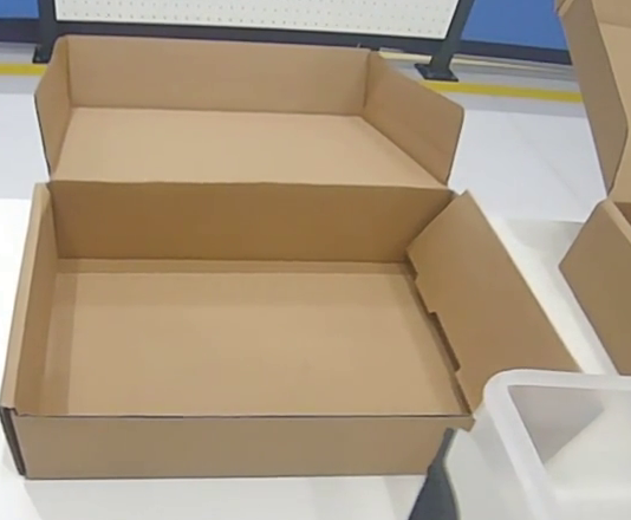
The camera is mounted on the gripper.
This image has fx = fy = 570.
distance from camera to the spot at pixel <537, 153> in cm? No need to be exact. Approx. 218 cm
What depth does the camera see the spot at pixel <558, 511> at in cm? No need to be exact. Approx. 26 cm
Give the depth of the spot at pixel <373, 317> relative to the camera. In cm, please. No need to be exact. Approx. 46 cm
